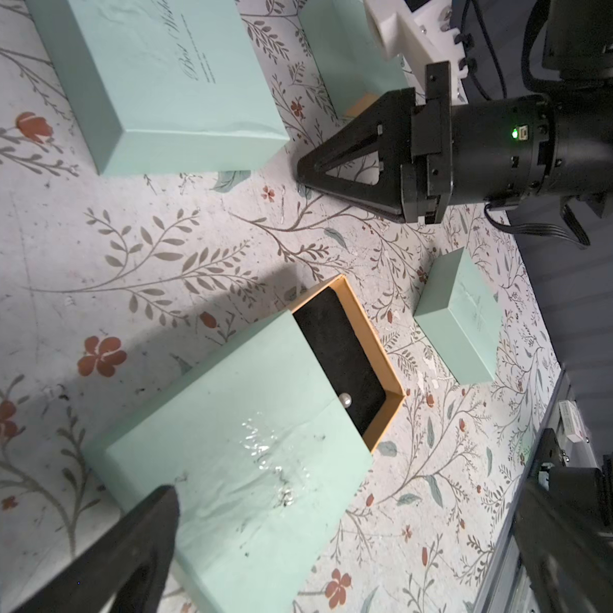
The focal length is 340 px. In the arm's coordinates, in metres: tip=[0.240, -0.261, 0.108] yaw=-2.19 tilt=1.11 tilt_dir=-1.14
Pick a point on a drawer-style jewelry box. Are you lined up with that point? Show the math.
Drawer-style jewelry box: pixel (238, 467)
Going straight down, the gripper lands at: (243, 493)
Gap right in the image ≈ -0.004 m
Gap up in the image ≈ 0.008 m
Image right, in the arm's axes = (cos(yaw), sin(yaw)) = (cos(-2.19), sin(-2.19)) = (-0.580, -0.814)
Image up, in the arm's axes = (-sin(yaw), cos(yaw)) = (0.814, -0.580)
Move = gap right · image right + gap up · image up = -0.004 · (-0.580, -0.814) + 0.008 · (0.814, -0.580) = (0.009, -0.001) m
New position = tip + move = (0.240, -0.261) + (0.009, -0.001) = (0.249, -0.262) m
Length of the move = √(0.009² + (-0.001)²) = 0.009 m
Lined up (within 0.02 m)? 0.009 < 0.02, so yes
